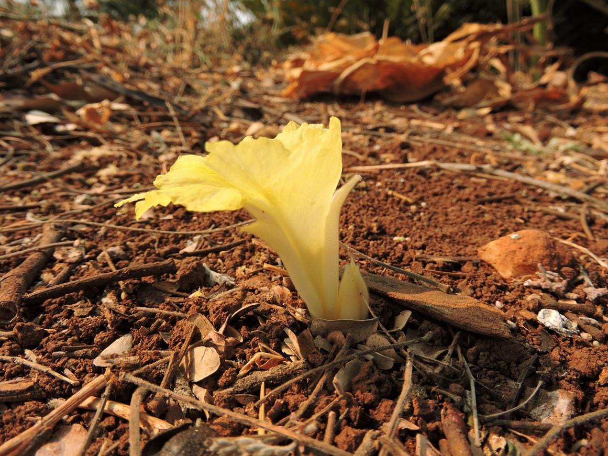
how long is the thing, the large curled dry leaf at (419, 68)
169mm
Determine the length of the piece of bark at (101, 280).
43mm
